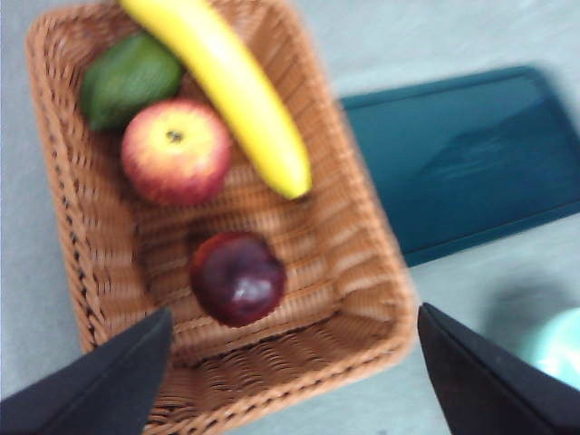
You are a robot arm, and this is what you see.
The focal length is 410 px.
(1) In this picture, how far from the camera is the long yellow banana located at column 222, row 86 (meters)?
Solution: 0.287 meters.
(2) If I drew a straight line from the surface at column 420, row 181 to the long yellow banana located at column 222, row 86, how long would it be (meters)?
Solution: 0.190 meters.
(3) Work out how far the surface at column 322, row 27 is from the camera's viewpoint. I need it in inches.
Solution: 15.8 inches.
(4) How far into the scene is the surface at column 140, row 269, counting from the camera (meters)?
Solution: 0.286 meters.
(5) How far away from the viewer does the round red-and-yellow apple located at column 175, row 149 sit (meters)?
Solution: 0.251 meters.
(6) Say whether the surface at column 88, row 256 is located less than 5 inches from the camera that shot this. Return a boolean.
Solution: False
